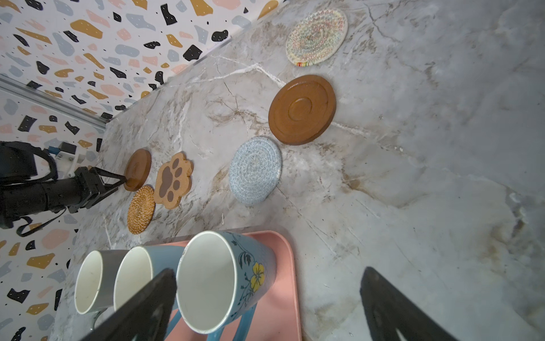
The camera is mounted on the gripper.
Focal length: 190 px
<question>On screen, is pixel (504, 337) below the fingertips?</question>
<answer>Yes.</answer>
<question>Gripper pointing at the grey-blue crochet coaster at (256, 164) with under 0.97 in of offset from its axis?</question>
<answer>no</answer>
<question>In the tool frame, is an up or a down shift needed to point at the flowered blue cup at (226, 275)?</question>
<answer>For pointing at the flowered blue cup at (226, 275), the required vertical shift in the gripper's own frame is down.</answer>
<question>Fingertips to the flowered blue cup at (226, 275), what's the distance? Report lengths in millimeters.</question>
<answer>Roughly 171 mm.</answer>
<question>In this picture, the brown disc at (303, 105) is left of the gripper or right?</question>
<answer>Right!</answer>
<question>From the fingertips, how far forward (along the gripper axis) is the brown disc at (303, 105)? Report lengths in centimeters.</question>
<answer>Looks like 24.7 cm.</answer>
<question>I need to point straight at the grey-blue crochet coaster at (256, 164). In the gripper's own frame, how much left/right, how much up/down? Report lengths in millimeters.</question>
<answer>Move 16 mm to the left and 48 mm down.</answer>
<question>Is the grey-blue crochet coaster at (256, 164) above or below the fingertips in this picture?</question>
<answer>The grey-blue crochet coaster at (256, 164) appears above the fingertips in the picture.</answer>
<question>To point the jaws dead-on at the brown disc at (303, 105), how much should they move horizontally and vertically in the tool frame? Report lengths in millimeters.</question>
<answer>The sideways and vertical offset from the gripper's axis to the brown disc at (303, 105) is 59 mm to the right and 35 mm up.</answer>
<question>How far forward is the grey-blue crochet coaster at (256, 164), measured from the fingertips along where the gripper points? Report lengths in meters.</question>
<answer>It's 0.223 m.</answer>
